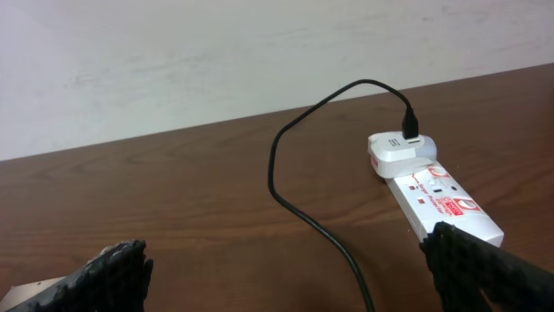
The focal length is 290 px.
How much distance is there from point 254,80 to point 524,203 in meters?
0.464

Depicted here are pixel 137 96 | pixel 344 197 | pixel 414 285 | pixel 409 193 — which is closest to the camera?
pixel 414 285

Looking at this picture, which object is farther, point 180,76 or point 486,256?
point 180,76

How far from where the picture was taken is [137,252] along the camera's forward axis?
0.088 metres

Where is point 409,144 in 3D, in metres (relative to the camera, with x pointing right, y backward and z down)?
(0.152, -0.327, -0.014)

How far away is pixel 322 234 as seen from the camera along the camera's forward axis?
1.023ft

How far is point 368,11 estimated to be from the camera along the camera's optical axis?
51.9cm

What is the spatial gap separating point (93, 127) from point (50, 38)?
0.621ft

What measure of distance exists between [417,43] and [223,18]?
374 millimetres

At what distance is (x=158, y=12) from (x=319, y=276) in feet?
1.701

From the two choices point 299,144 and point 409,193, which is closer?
point 409,193

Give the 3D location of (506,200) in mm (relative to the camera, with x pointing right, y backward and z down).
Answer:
(246, -305, 48)

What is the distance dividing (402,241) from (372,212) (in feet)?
0.161

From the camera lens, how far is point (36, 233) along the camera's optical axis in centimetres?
41.0

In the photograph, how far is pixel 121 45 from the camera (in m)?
0.546

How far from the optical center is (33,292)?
31.1 cm

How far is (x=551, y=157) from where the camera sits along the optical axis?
1.138 ft

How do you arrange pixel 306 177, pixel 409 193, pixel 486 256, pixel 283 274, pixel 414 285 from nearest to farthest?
1. pixel 486 256
2. pixel 414 285
3. pixel 283 274
4. pixel 409 193
5. pixel 306 177

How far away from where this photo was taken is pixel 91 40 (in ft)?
1.777

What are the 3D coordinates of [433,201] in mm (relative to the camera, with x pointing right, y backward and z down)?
(159, -290, 46)

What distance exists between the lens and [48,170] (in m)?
0.584

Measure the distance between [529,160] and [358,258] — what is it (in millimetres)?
259
